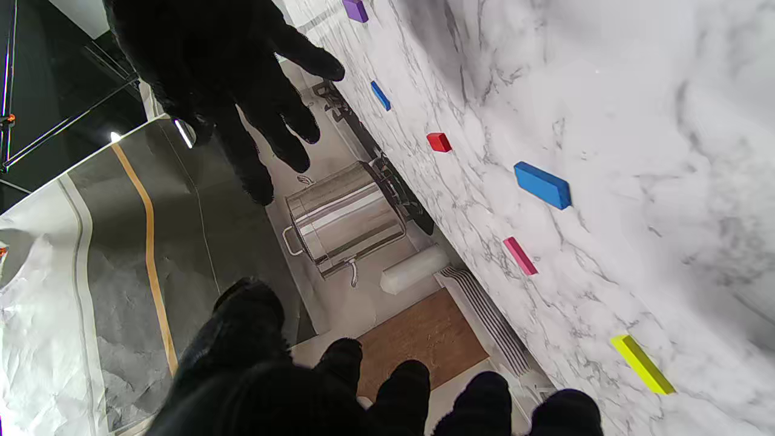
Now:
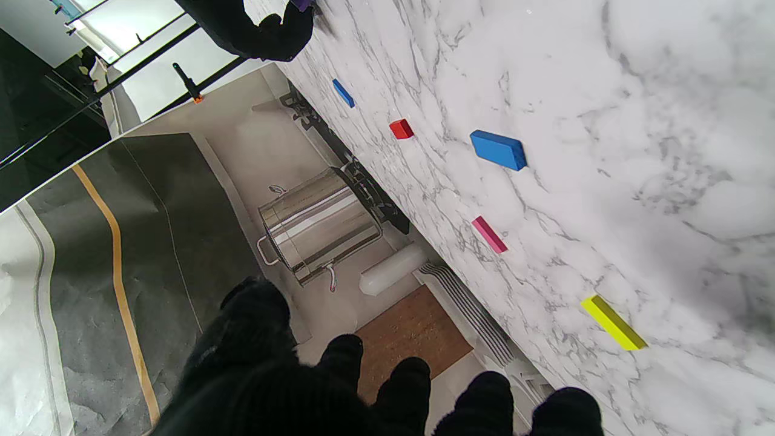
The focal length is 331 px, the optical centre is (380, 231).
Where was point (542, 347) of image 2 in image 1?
[561, 365]
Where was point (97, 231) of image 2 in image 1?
[132, 209]
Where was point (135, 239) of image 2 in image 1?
[168, 219]
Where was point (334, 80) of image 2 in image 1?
[372, 81]
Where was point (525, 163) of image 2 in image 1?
[570, 203]
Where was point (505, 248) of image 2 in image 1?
[535, 271]
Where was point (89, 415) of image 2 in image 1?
[119, 383]
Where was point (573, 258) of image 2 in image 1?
[608, 297]
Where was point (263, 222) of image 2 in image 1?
[289, 212]
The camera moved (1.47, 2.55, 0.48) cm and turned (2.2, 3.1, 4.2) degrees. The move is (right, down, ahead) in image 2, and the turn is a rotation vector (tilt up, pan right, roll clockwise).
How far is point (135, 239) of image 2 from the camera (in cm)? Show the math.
Match in image 1: (168, 219)
Lens distortion: small
Corrected for the turn = (168, 219) rotated by (-2.2, -3.1, -4.2) degrees = (142, 248)
Shift in y = 248 - 239 = 9 px, too small to triangulate
Depth by eye: about 84.3 cm
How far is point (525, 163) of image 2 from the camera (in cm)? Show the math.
Match in image 1: (570, 203)
Lens distortion: small
Corrected for the turn = (570, 203) rotated by (-2.2, -3.1, -4.2) degrees = (544, 204)
Shift in y = 204 - 163 = 41 px
Pixels from centre = 204 - 231 = -27 px
Depth = (focal length * move down - pixels from centre * move ahead) / shift = (331 * 2.55 - (-27) * 0.48) / 41 = (844.05 - (-12.96)) / 41 = 857.01 / 41 = 20.9 cm
